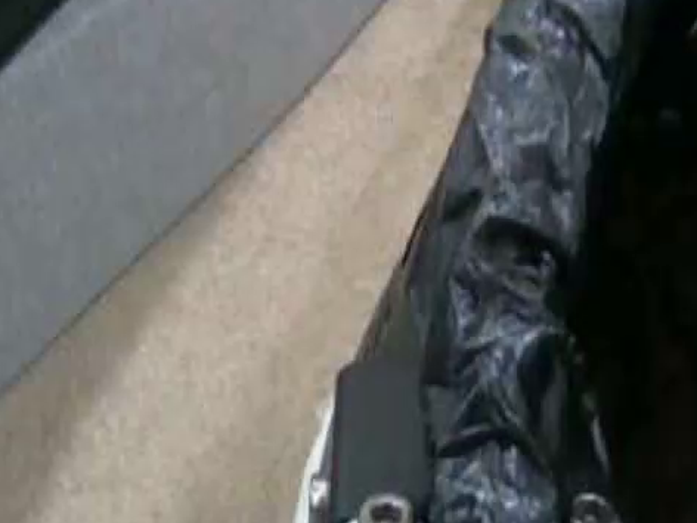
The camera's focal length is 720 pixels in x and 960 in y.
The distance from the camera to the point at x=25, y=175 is 52 cm.
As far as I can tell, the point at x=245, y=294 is 61 cm from the camera.
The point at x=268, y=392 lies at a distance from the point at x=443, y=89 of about 32 cm.
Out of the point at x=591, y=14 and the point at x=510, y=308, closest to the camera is the point at x=510, y=308.
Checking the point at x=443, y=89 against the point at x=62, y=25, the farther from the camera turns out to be the point at x=443, y=89.
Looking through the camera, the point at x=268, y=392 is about 55 cm away.
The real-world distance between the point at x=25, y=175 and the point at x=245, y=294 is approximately 18 cm.
